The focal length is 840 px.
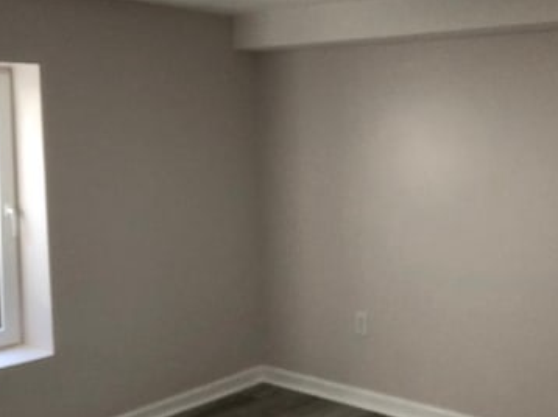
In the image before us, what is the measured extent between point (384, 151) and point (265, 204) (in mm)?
868

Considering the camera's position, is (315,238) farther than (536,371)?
Yes

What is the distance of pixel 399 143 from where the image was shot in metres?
4.08

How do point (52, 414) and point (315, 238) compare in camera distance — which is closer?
point (52, 414)

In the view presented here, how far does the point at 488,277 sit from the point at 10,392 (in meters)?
2.17

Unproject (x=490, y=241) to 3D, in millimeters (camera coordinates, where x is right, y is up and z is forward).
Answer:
(966, -153, 3789)

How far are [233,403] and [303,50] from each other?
1.90 m

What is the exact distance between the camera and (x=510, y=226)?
371 centimetres

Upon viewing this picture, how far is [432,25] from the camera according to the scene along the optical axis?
12.0 ft

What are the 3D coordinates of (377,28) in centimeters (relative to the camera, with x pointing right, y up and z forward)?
(46, 83, 385)

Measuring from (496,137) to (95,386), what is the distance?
218 cm

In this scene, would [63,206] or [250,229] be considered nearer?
[63,206]

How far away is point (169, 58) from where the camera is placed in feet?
13.7

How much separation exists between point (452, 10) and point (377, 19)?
39 centimetres

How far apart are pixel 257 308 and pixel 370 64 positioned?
1.54 meters

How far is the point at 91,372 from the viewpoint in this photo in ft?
13.0

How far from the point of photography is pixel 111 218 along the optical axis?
399cm

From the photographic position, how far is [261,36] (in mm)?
4353

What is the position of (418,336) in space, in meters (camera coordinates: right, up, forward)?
(0.69, -0.64, 4.11)

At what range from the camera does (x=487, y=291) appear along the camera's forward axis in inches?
151

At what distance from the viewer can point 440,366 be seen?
4034 mm
